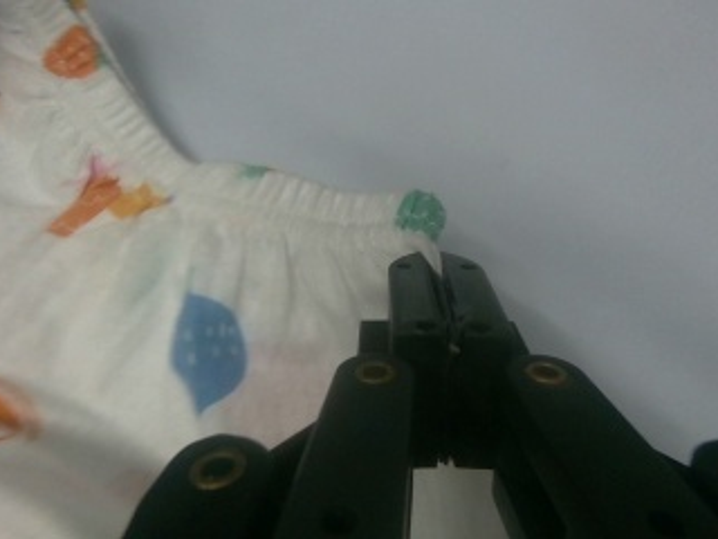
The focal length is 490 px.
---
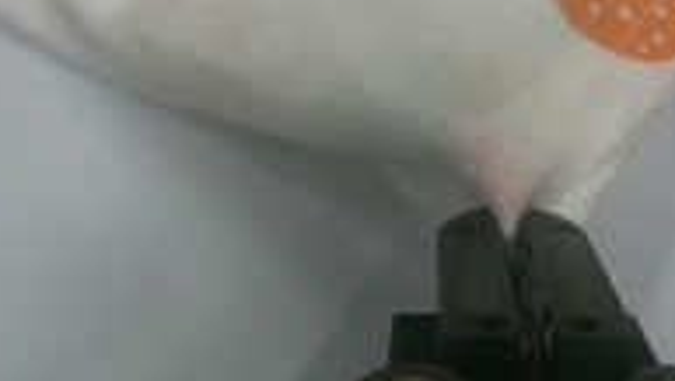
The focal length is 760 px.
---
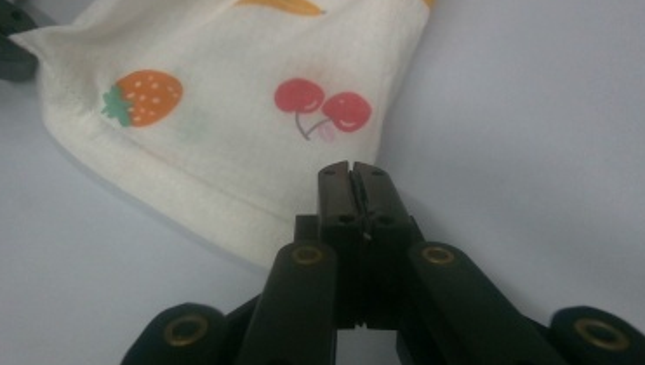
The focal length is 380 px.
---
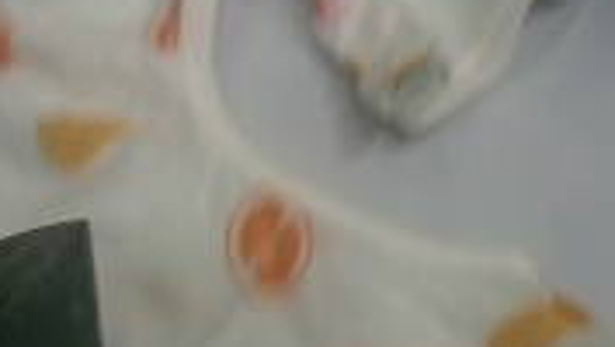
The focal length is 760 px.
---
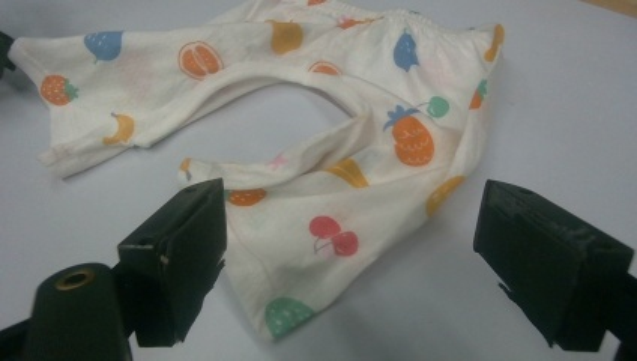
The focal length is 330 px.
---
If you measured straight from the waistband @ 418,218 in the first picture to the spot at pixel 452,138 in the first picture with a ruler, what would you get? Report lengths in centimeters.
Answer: 5.0
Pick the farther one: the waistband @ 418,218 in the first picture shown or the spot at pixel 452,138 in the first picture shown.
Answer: spot at pixel 452,138 in the first picture shown
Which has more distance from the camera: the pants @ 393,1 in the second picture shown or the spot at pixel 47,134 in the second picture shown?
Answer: spot at pixel 47,134 in the second picture shown
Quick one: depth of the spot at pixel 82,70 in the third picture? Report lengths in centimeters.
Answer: 12.0
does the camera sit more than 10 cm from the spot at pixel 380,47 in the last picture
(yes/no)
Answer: yes
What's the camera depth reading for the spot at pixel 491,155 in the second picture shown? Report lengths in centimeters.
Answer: 10.0
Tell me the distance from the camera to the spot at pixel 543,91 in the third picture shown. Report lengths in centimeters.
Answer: 13.1
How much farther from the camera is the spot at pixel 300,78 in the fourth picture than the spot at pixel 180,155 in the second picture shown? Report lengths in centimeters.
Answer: 11.0
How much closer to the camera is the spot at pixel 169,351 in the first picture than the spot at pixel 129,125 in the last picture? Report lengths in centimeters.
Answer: 9.5
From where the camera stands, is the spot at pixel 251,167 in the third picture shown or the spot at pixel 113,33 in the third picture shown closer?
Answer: spot at pixel 251,167 in the third picture shown
